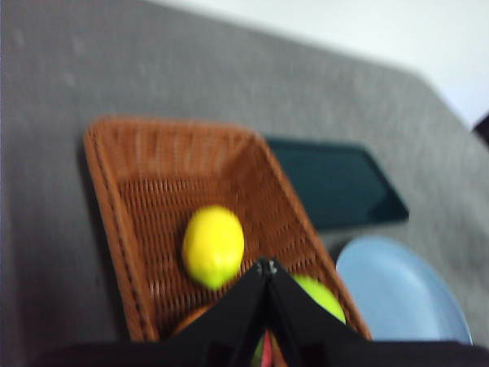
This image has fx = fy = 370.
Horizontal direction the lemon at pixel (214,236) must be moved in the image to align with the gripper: right.
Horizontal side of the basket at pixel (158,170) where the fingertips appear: right
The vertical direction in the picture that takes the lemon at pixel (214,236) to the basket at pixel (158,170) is up.
